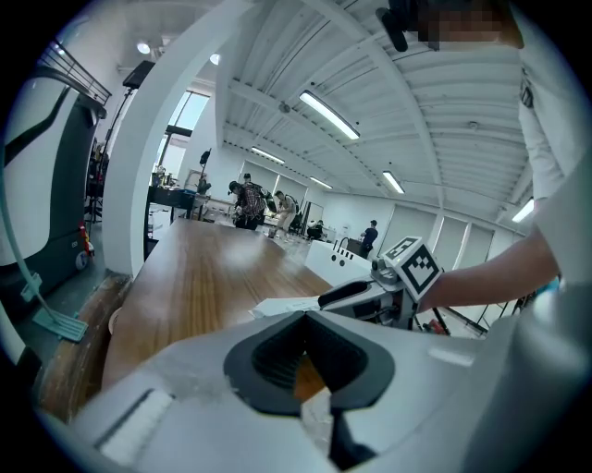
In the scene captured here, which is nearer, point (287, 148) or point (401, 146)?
point (401, 146)

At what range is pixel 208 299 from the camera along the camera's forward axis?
0.259 m

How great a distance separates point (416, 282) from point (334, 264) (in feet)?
7.446

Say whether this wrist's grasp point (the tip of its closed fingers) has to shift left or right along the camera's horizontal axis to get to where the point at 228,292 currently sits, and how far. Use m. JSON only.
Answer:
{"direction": "left", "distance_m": 0.181}

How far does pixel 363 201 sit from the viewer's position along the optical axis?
4697 mm

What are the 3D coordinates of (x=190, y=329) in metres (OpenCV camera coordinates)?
(-0.182, 0.150, 0.175)

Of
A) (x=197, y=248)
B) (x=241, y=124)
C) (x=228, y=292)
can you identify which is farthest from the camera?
(x=241, y=124)

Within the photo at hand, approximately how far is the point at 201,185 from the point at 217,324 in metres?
2.916

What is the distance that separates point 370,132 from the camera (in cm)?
207.8

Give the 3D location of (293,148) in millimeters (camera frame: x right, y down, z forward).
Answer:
(-168, -2801, 3827)

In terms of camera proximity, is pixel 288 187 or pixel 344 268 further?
pixel 288 187

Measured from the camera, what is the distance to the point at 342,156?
296.6 cm

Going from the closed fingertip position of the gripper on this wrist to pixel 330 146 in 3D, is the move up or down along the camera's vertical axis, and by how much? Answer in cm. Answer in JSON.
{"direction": "up", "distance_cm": 212.3}

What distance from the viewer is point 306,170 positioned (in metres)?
4.778

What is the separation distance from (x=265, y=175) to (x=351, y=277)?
16.501 ft

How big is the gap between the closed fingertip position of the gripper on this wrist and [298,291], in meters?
0.329

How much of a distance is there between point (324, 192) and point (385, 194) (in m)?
2.174

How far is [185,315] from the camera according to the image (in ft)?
0.641

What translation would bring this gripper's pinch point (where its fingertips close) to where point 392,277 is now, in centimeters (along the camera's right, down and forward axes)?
(13.0, 0.3, 7.1)

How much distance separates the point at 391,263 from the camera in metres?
0.181

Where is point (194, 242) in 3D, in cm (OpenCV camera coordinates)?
(-42.5, 1.1, 49.3)

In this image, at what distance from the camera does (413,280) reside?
158 mm

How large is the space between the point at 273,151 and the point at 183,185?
371.3 cm

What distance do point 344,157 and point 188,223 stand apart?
11.244ft

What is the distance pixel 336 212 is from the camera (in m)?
5.150

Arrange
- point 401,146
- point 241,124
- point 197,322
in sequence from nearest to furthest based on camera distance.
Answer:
point 197,322 < point 401,146 < point 241,124
